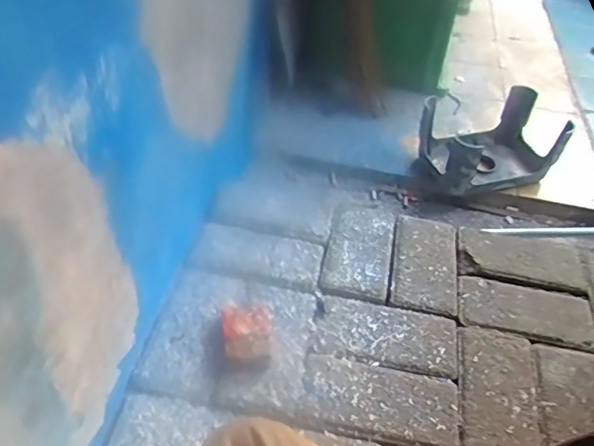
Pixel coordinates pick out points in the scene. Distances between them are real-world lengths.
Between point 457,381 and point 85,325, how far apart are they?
49.2 cm

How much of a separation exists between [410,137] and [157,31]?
61.9 cm

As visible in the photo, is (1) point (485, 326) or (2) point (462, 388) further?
(1) point (485, 326)

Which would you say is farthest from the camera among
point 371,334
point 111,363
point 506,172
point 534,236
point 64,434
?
point 506,172

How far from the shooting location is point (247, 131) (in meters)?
1.195

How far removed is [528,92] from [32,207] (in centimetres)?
113.5

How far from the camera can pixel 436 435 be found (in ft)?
2.347

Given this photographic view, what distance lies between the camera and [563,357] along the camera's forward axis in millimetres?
826

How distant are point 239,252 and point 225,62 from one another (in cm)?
40.9

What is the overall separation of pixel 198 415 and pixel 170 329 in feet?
0.428

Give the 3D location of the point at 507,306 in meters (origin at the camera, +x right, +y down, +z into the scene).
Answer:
(0.329, 0.131, 0.883)

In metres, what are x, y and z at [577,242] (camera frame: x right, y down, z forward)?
(0.577, 0.041, 1.163)

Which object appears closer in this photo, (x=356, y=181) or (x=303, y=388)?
(x=303, y=388)

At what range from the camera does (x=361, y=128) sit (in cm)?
131.3

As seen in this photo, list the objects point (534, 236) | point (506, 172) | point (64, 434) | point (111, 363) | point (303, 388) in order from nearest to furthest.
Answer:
1. point (64, 434)
2. point (111, 363)
3. point (303, 388)
4. point (534, 236)
5. point (506, 172)

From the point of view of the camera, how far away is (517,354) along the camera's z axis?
81.2cm

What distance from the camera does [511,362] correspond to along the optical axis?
0.801 metres

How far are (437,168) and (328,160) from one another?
0.812 feet

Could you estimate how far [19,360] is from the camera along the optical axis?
0.479m

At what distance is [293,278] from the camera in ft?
2.882

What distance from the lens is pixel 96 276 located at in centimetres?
59.2

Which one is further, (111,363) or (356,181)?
(356,181)

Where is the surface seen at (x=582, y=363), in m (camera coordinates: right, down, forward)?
(0.415, 0.204, 0.820)
